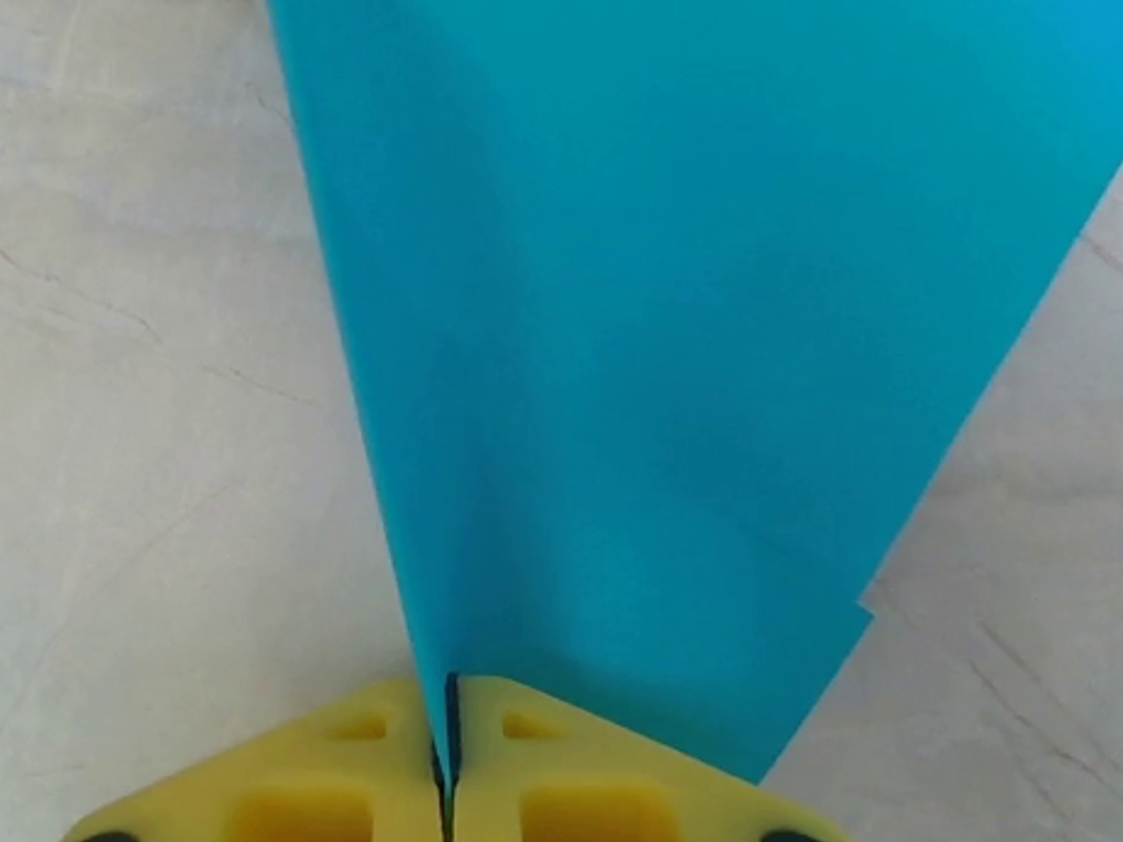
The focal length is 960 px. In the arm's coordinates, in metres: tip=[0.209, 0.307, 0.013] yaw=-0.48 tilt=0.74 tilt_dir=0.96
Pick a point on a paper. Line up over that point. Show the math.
Paper: at (714, 196)
Spot straight below the gripper: (443, 727)
Gap right in the image ~ 0.031 m
Gap up in the image ~ 0.057 m
Image right, in the arm's axes = (cos(yaw), sin(yaw)) = (cos(-0.48), sin(-0.48)) = (0.887, -0.462)
Image up, in the arm's axes = (-sin(yaw), cos(yaw)) = (0.462, 0.887)
Move = gap right * image right + gap up * image up = 0.031 * (0.887, -0.462) + 0.057 * (0.462, 0.887) = (0.054, 0.036) m
Target = tip + move = (0.209, 0.307) + (0.054, 0.036) = (0.263, 0.343) m
Distance to move = sqrt(0.054**2 + 0.036**2) = 0.065 m
Lined up before the move (within 0.02 m)? 0.065 >= 0.02, so no
